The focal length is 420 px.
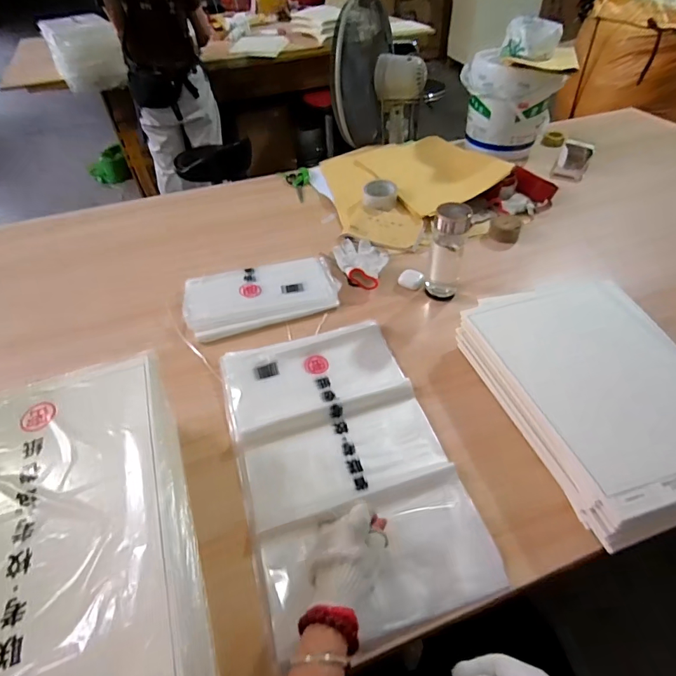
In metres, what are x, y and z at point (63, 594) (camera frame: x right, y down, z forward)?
(-0.233, 0.218, 0.359)

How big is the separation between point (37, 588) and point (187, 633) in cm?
14.0

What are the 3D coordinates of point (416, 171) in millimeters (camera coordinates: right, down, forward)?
(220, -468, 1185)

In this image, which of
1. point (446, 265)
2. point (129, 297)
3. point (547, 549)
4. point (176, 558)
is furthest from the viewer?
point (129, 297)

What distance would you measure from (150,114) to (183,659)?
226.9 cm

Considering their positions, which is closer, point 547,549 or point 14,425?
point 14,425

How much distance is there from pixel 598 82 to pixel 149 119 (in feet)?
6.796

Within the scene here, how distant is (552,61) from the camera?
1158 millimetres

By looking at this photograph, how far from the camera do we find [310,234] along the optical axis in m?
1.121

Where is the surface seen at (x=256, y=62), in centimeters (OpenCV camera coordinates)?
(-44.5, -151.5, 232.2)

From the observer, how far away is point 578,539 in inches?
21.01

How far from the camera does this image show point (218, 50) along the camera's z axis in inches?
88.03

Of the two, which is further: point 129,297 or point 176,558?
point 129,297

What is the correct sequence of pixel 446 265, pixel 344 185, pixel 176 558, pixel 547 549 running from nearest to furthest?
pixel 176 558 < pixel 547 549 < pixel 446 265 < pixel 344 185

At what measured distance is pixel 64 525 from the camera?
39.9cm

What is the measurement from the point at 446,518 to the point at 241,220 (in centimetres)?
98.3

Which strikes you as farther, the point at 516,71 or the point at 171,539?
the point at 516,71

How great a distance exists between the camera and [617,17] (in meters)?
1.742

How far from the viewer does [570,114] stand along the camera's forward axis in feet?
6.637

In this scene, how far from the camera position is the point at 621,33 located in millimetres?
1729

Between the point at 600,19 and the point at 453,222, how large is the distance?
1785mm

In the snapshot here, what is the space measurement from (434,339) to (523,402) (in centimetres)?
22.0

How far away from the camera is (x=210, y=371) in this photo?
76.5 cm
